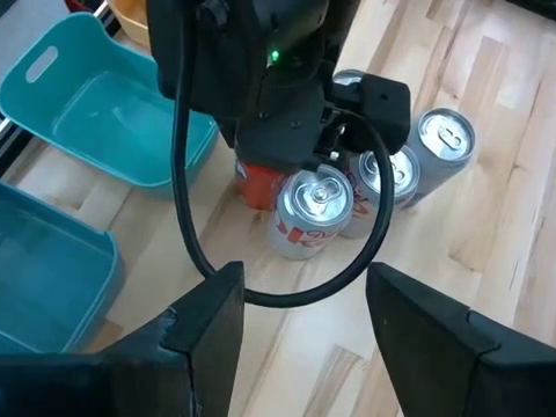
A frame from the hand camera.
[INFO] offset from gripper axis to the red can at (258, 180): Left by 24 mm, down by 33 mm
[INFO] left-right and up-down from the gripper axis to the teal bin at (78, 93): Left by 244 mm, up by 37 mm
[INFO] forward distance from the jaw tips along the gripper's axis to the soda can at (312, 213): 188 mm
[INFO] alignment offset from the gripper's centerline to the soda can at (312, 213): Right by 21 mm, down by 49 mm
